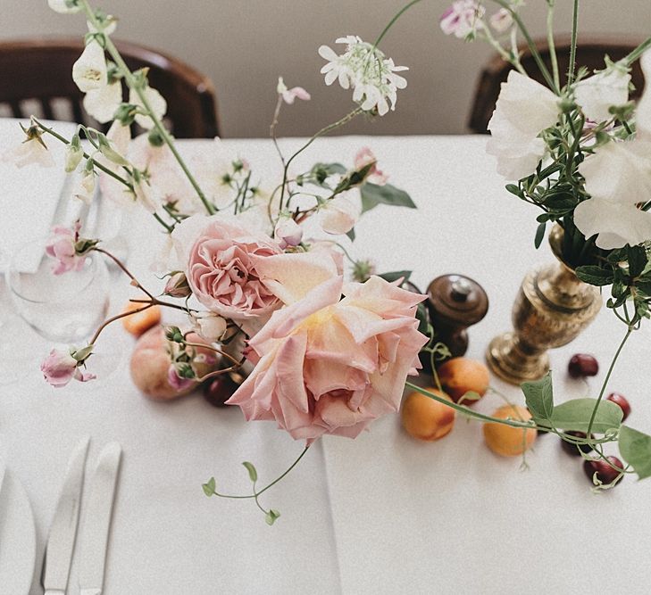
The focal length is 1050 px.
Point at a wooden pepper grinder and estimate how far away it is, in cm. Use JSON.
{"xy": [455, 309], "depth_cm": 97.2}
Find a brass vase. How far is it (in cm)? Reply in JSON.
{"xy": [543, 318], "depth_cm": 98.1}
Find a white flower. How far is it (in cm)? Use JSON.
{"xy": [521, 125], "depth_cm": 73.5}
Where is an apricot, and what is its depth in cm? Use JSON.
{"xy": [427, 416], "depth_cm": 97.8}
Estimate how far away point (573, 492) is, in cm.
98.3
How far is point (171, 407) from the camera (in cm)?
101.9
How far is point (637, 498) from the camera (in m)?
0.977
